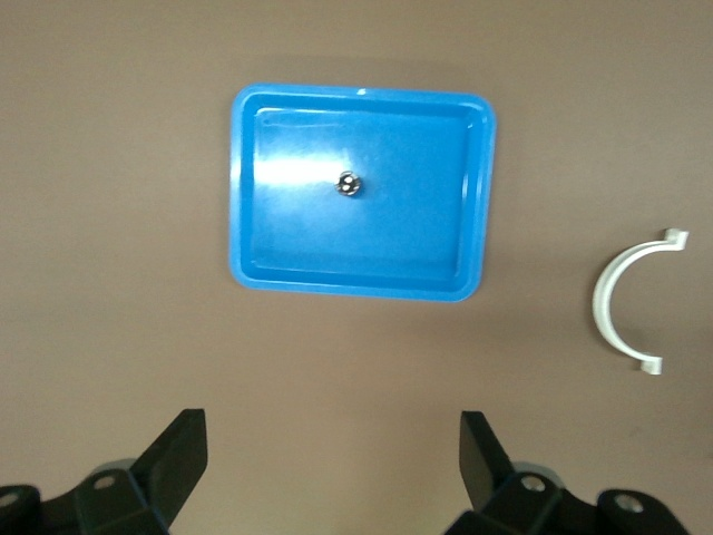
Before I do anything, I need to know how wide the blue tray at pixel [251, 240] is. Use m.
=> about 0.34 m
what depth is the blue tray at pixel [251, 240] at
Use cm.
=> about 60 cm
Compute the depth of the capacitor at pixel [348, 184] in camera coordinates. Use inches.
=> about 21 in
